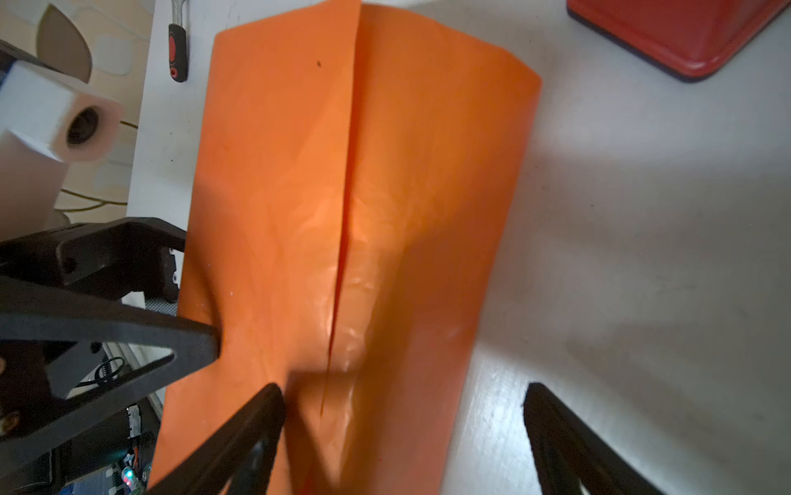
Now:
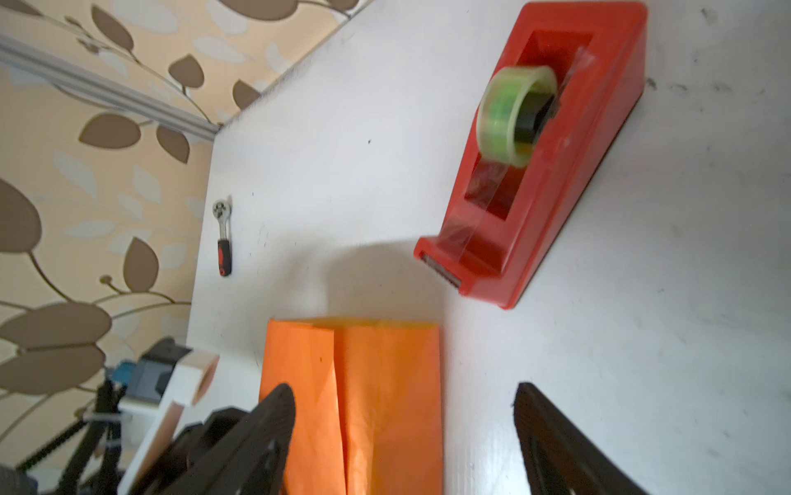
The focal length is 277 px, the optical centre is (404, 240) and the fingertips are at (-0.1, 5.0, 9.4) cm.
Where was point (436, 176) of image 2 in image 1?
out of view
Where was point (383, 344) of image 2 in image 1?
[454, 63]
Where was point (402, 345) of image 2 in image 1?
[489, 74]
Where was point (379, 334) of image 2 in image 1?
[449, 43]
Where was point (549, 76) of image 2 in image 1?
out of view
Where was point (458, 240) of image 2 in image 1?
out of view
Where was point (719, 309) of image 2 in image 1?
out of view
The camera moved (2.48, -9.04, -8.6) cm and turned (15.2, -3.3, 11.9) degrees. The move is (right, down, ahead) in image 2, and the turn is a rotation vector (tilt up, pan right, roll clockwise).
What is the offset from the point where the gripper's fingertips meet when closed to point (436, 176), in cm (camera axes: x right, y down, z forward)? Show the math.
Same point in image 1: out of view, so can't triangulate
Depth ~ 24.8 cm
Right of the camera ~ 2.9 cm
Down from the camera ~ -5.4 cm
From the fingertips = (right, down, depth) - fingertips = (2.9, -5.4, 24.8) - (-0.1, 5.0, 9.4) = (3.0, -10.4, 15.4) cm
Is that point where the fingertips would close? no
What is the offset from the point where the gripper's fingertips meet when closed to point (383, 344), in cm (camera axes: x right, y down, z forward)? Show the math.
Same point in image 1: (454, 63)
Lens distortion: small
Corrected for the turn = (454, 63) rotated by (-15.2, 3.3, -11.9) degrees = (437, 145)
Parallax in y = 145 - 344 = -199 px
Pixels from centre = 145 - 240 = -95 px
Depth = (focal length * move down - pixels from centre * move ahead) / parallax = (277 * (-9.04) - (-95) * (-8.6)) / (-199) = (-2504.08 - 817) / (-199) = -3321.08 / (-199) = 16.7 cm
Right of the camera ~ -1.3 cm
Down from the camera ~ 5.9 cm
From the fingertips = (right, down, depth) - fingertips = (-1.3, 5.9, 16.7) - (-0.1, 5.0, 9.4) = (-1.2, 0.9, 7.3) cm
Is that point where the fingertips would close? no
